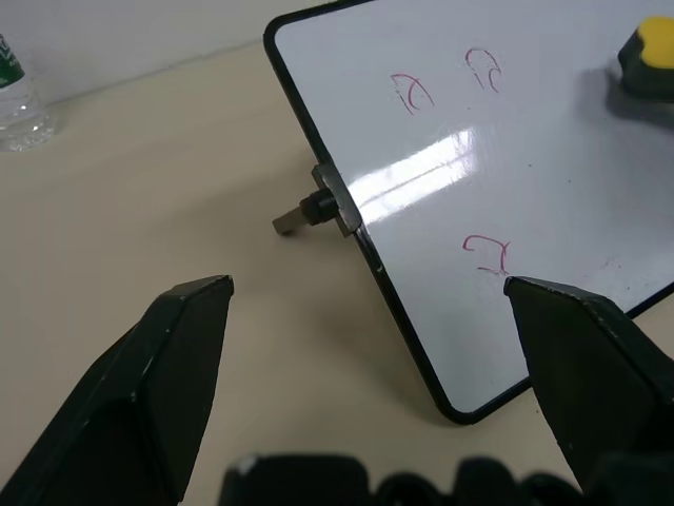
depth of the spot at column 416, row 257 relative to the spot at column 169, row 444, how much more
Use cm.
12 cm

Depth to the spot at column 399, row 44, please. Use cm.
20 cm

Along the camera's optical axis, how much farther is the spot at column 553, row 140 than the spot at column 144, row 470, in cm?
15 cm

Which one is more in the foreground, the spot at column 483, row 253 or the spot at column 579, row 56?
The spot at column 483, row 253

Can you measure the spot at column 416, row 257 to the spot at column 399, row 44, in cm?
11 cm

